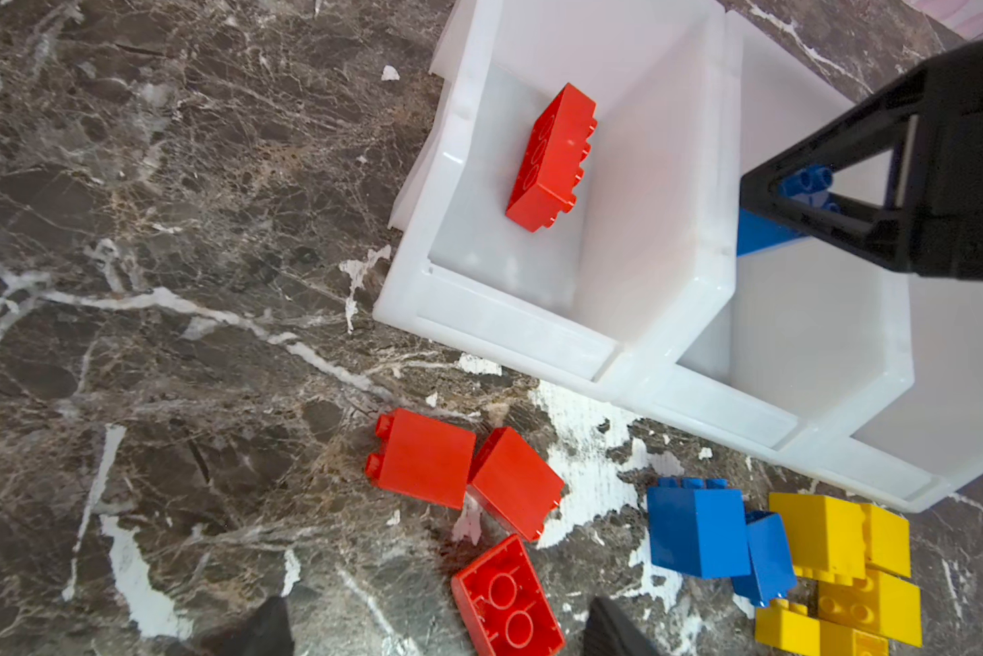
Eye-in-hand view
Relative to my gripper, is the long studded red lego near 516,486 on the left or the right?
right
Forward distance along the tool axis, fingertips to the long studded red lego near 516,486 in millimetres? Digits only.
99
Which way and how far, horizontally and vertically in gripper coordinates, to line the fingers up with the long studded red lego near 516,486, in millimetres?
38 to the right and 51 down
